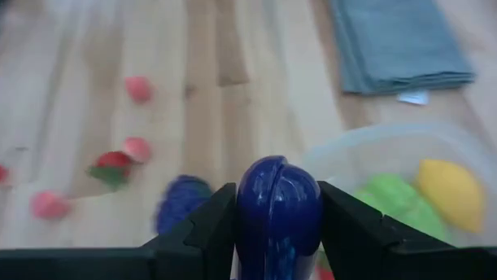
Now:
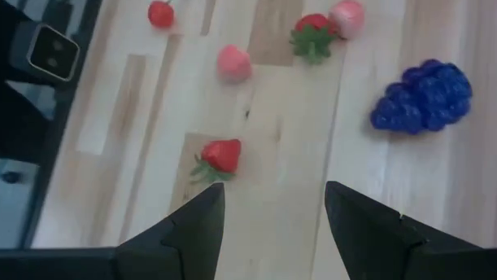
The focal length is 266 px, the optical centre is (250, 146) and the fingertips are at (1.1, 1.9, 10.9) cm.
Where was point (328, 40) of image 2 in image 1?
[123, 170]
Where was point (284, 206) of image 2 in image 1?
out of view
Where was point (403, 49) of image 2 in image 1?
[183, 161]
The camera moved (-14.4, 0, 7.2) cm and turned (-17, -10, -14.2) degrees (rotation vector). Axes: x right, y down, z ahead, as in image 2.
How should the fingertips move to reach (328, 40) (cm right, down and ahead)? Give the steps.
Same point in image 1: (123, 170)
Lens distortion: small
With the camera's turn undone = (123, 170) rotated by (17, 10, 14.2) degrees = (181, 66)
Parallax in x = 181 - 328 = -147 px
Pixels from centre = 181 - 250 = -69 px
Depth = (focal length * move right - pixels from centre * move ahead) / parallax = (266 * (-14.4) - (-69) * 7.2) / (-147) = (-3830.4 - (-496.8)) / (-147) = -3333.6 / (-147) = 22.7 cm
Right of the camera = (x - centre x) * depth / focal length = (328 - 250) * 22.7 / 266 = 6.7 cm
Down from the camera = (y - centre y) * depth / focal length = (40 - 146) * 22.7 / 266 = -9.0 cm
Offset = (right, down, depth) - fingertips = (6.7, -9.0, 22.7) - (1.1, 1.9, 10.9) = (5.6, -10.9, 11.8) cm
Between the fingers? no
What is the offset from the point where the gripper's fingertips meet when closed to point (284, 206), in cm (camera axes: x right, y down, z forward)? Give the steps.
Same point in image 1: out of view, so can't triangulate
Estimated depth ~ 22.3 cm
Right of the camera = (x - centre x) * depth / focal length = (284 - 250) * 22.3 / 266 = 2.9 cm
Down from the camera = (y - centre y) * depth / focal length = (206 - 146) * 22.3 / 266 = 5.0 cm
Offset = (right, down, depth) - fingertips = (2.9, 5.0, 22.3) - (1.1, 1.9, 10.9) = (1.8, 3.1, 11.4) cm
Between the fingers? no
